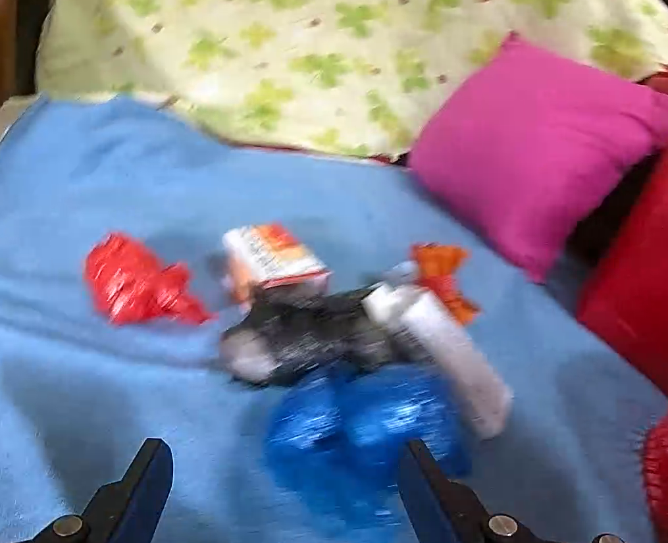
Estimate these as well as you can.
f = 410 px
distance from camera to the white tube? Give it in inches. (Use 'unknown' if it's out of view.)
9.6 in

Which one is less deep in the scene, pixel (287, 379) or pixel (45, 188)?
pixel (287, 379)

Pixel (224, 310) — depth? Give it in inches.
11.7 in

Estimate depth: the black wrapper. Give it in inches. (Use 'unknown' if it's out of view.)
9.0 in

